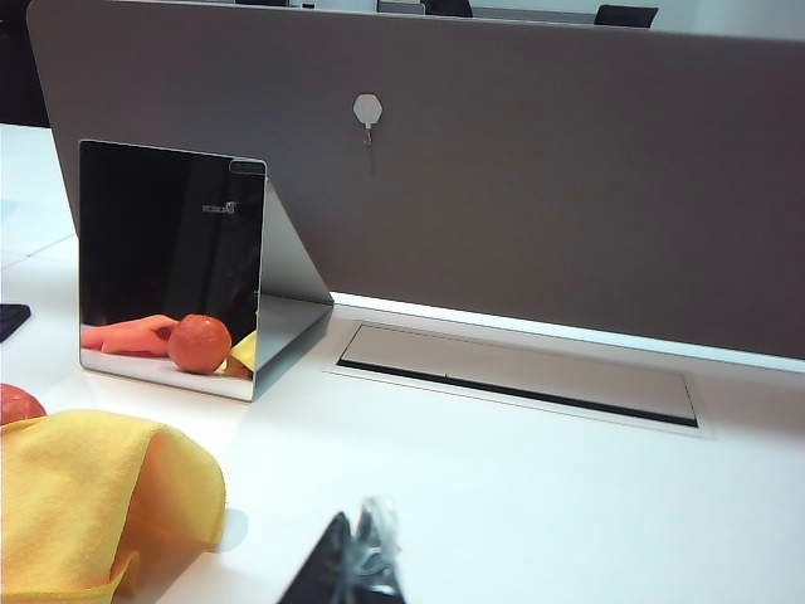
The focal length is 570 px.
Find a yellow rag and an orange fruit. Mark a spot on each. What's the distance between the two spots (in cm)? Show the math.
Yellow rag: pixel (96, 481), depth: about 33.9 cm
Orange fruit: pixel (199, 342), depth: about 55.7 cm
Gap across the image: about 6.8 cm
Depth gap = 55.7 - 33.9 = 21.8 cm
Straight-line distance = sqrt(gap across the image^2 + depth gap^2) = sqrt(6.8^2 + 21.8^2) = 22.8 cm
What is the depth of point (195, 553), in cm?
40.5
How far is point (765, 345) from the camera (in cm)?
64.6
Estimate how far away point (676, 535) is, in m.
0.44
